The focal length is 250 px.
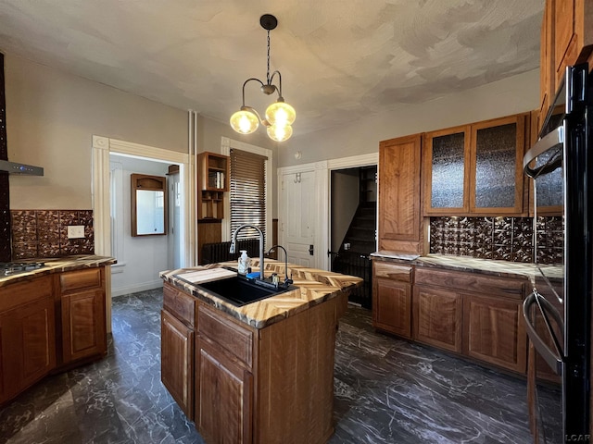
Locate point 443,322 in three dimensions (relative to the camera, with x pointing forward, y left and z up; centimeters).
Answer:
(253, -149, -102)

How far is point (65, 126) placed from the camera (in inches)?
106

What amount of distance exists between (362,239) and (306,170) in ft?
5.29

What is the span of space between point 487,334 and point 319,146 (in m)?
3.42

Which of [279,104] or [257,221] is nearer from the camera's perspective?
[279,104]

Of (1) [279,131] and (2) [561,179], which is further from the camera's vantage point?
(1) [279,131]

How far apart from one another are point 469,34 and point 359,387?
10.1 feet

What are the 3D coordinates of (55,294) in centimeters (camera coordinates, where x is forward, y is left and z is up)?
(216, 209, -63)

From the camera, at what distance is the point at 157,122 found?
11.1 ft

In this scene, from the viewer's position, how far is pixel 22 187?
7.97ft

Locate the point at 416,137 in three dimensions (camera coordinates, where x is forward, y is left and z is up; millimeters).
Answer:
(2918, -1406, 993)

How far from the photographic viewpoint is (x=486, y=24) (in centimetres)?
193

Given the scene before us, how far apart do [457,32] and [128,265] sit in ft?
17.6

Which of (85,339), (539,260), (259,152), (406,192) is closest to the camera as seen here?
(539,260)

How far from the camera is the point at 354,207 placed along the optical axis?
5188mm

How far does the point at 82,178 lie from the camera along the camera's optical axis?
9.23ft

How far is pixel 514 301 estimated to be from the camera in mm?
2154

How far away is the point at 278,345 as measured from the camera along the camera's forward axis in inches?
47.8

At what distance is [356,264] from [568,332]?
3561mm

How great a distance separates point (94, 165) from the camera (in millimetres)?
2879

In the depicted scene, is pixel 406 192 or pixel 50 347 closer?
pixel 50 347

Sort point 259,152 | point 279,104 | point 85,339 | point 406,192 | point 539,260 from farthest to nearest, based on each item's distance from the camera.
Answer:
point 259,152 → point 406,192 → point 85,339 → point 279,104 → point 539,260

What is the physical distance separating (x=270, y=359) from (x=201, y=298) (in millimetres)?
546
